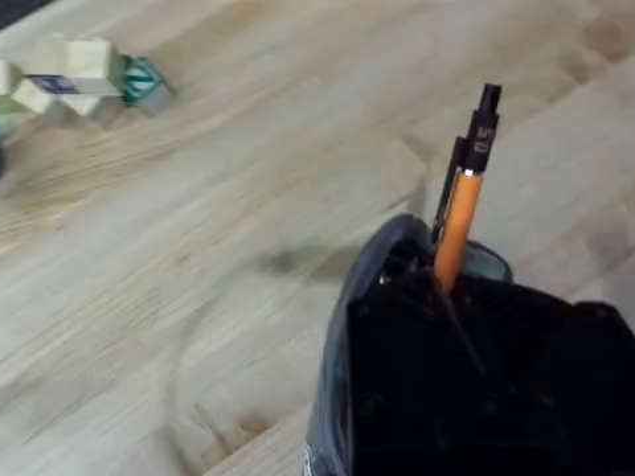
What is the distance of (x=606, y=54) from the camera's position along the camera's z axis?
15.68 inches

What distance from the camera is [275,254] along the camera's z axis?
0.38 metres

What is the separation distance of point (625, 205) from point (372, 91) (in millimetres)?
222

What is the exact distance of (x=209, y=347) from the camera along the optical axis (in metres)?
0.37

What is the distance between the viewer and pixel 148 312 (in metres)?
0.38

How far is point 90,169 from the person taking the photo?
40.2 cm

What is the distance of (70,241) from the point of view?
39.2 centimetres

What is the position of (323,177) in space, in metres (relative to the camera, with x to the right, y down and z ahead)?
(0.005, -0.049, 0.391)

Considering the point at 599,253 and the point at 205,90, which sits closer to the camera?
the point at 599,253

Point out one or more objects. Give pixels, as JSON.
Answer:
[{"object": "pen", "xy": [461, 213]}]

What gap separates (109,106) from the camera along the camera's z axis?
1.290 ft

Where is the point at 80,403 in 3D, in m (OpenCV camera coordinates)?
(-0.179, 0.125, 0.369)

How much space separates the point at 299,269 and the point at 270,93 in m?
0.15

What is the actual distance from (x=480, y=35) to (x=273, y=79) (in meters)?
0.18

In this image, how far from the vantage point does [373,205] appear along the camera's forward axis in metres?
0.39

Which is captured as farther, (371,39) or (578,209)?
(371,39)

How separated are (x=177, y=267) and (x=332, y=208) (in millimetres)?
131
